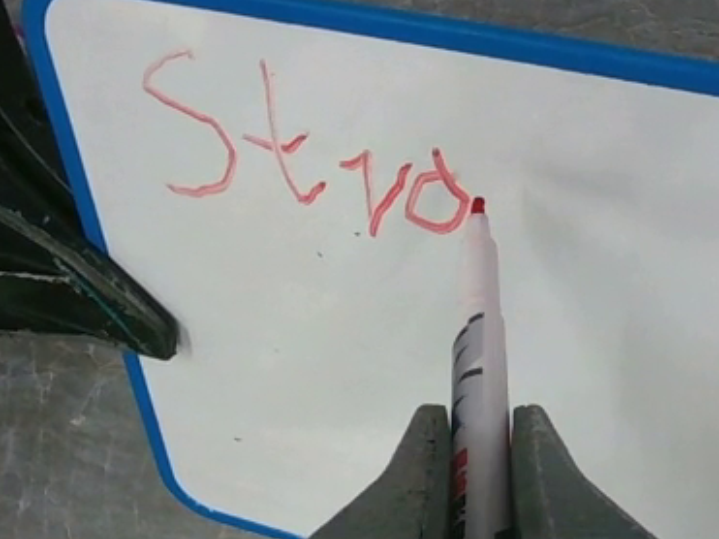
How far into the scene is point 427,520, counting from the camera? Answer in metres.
0.091
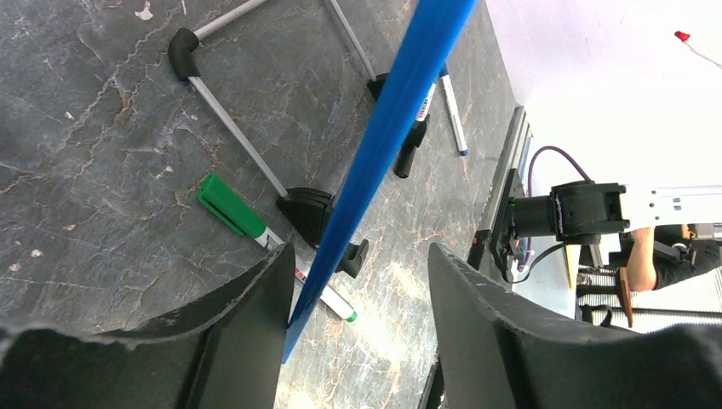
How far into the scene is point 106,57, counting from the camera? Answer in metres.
0.160
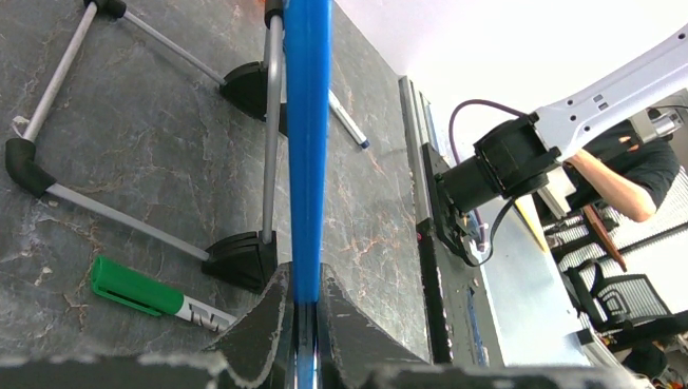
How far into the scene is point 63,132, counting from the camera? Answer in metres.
0.209
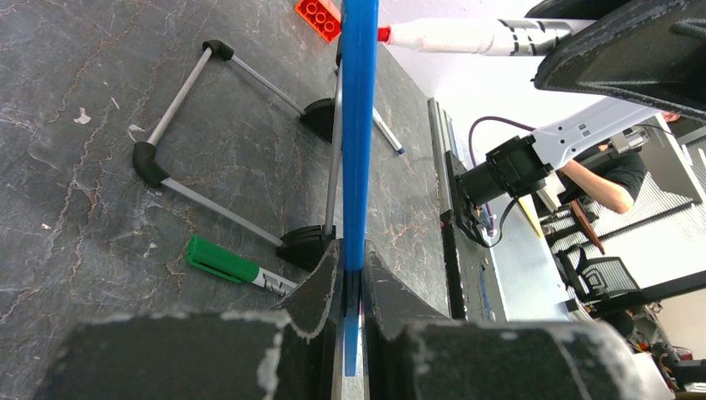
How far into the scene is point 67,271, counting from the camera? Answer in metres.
0.148
